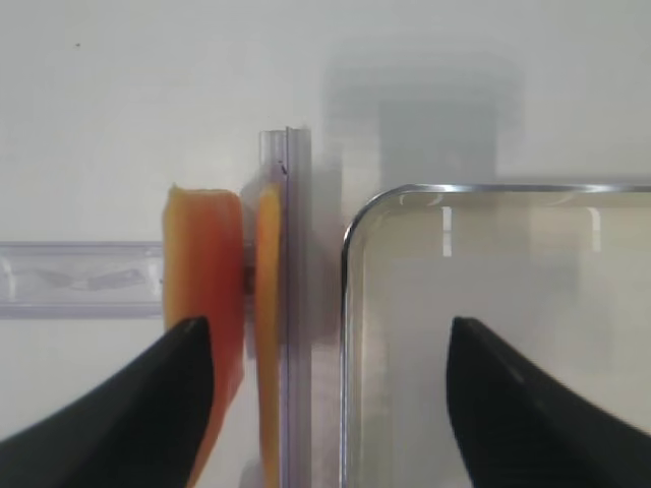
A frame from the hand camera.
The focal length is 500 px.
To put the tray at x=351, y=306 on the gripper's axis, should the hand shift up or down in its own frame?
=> Down.
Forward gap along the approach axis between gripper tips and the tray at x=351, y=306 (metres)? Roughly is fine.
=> 0.10 metres.
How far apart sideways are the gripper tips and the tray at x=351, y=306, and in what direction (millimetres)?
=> 11 millimetres right.
